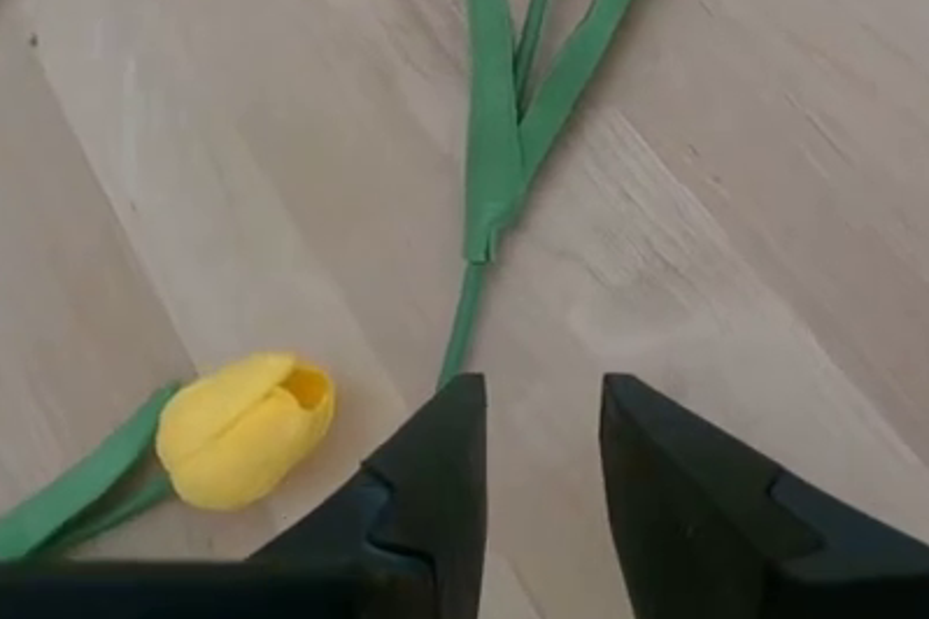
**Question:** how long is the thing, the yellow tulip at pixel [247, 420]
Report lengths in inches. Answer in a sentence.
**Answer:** Taking its longest dimension, the yellow tulip at pixel [247, 420] measures about 1.7in.

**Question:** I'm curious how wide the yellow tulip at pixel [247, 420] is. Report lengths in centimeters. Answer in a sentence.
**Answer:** For the yellow tulip at pixel [247, 420], the width is 3.0cm.

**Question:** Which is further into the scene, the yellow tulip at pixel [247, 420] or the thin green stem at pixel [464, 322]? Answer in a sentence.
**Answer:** In terms of distance to the camera, between the yellow tulip at pixel [247, 420] and the thin green stem at pixel [464, 322] the larger belongs to the thin green stem.

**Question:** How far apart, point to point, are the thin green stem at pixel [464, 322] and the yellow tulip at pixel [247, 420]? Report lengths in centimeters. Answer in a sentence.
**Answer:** Between the thin green stem at pixel [464, 322] and the yellow tulip at pixel [247, 420], the distance is 6.1cm.

